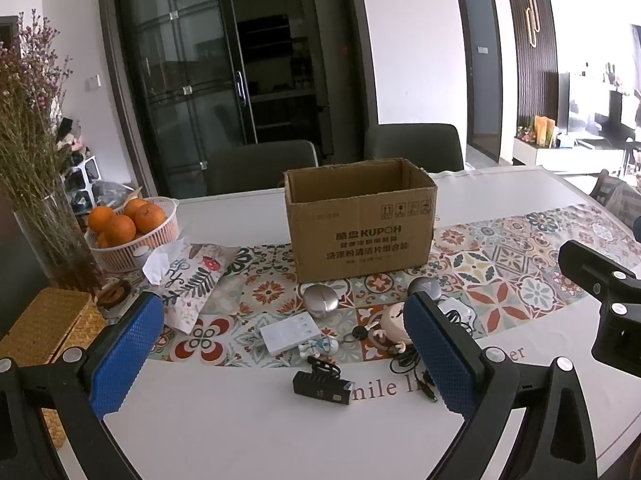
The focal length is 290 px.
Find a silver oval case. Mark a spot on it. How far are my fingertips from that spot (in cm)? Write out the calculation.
Where the fingertips would meet: pixel (282, 287), depth ≈ 13.1 cm
Silver oval case: pixel (320, 300), depth ≈ 40.4 cm
Ahead = object depth − fingertip depth = 40.4 − 13.1 = 27.3 cm
Right of the fingertips ≈ 5.4 cm
Down from the fingertips ≈ 9.3 cm
Total distance = √(ahead² + right² + down²) = √(27.3² + 5.4² + 9.3²) = 29.3 cm
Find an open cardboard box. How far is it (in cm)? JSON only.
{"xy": [359, 221], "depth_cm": 41.3}
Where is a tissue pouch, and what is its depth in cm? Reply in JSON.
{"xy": [192, 283], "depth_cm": 44.2}
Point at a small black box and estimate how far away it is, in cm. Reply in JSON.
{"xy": [320, 387], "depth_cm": 28.1}
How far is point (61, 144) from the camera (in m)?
1.496
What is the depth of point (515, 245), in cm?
44.3
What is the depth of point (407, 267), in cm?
45.8
